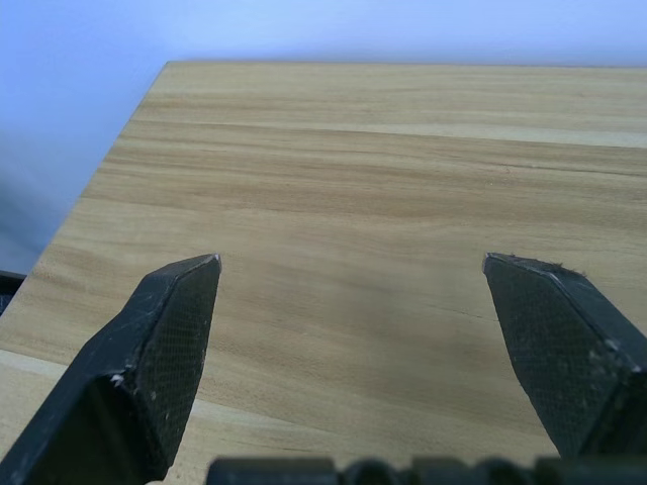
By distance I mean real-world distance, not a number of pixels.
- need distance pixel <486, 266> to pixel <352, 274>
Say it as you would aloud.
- Seven centimetres
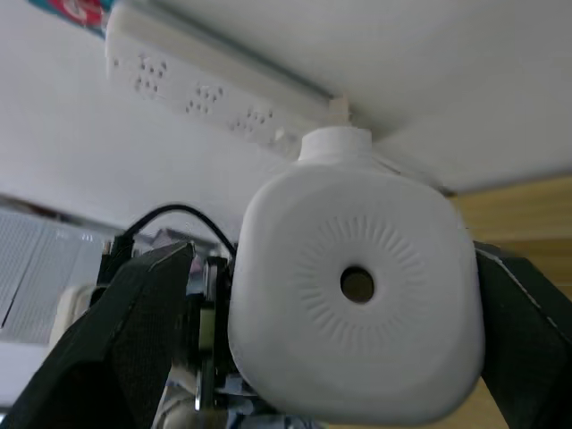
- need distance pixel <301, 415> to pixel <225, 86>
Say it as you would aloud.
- Twenty-four centimetres
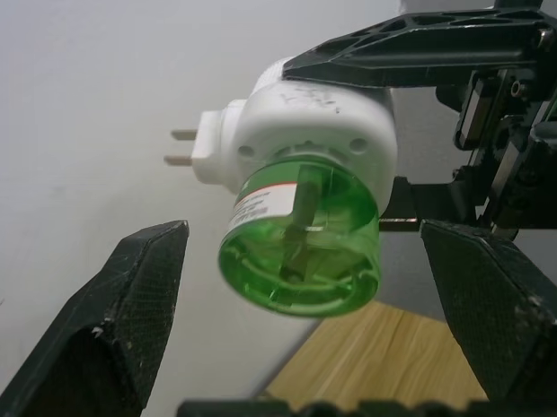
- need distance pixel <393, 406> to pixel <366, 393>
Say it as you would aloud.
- Thirty-six centimetres
